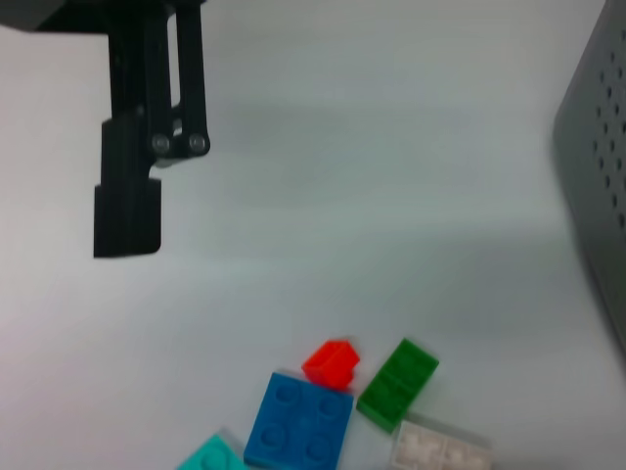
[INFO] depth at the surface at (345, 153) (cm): 29.5
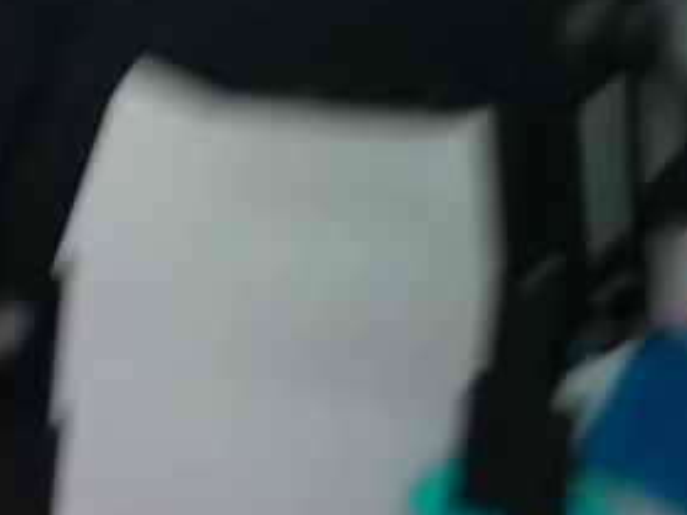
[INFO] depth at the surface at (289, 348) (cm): 30.2
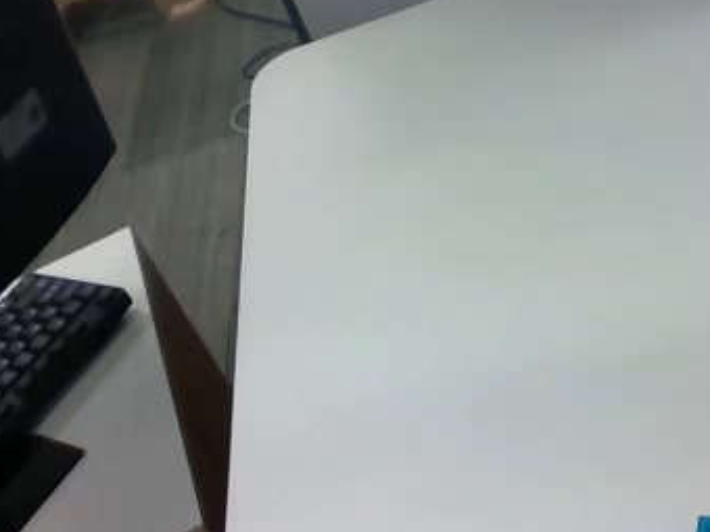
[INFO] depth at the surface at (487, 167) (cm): 62.0
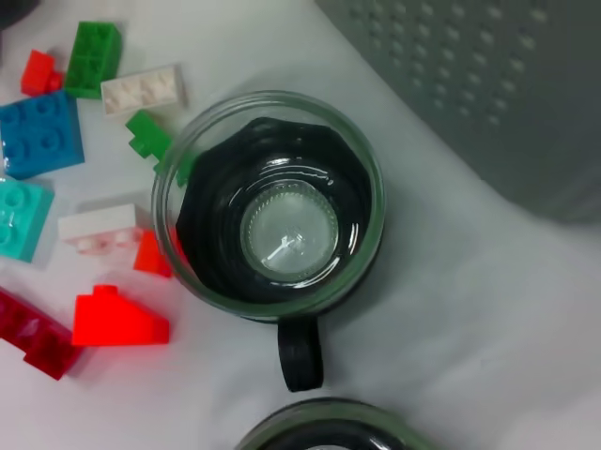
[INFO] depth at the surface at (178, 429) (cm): 21.3
